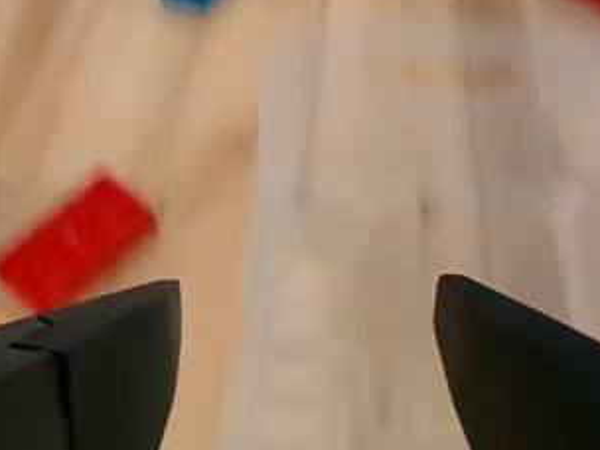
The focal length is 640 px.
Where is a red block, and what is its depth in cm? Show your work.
Pixel: (75, 237)
Opposite edges: (14, 296), (135, 198)
Size in the image = sqrt((135 - 14)**2 + (296 - 198)**2) = 156 px
Real size ~ 6.2 cm
Depth = focal length * real size / size in the image = 640 * 6.2 / 156 = 25.4 cm
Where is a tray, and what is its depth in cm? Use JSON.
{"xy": [478, 229], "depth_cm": 27.9}
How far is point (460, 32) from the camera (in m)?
0.353
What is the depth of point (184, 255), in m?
0.277
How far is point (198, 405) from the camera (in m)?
0.239
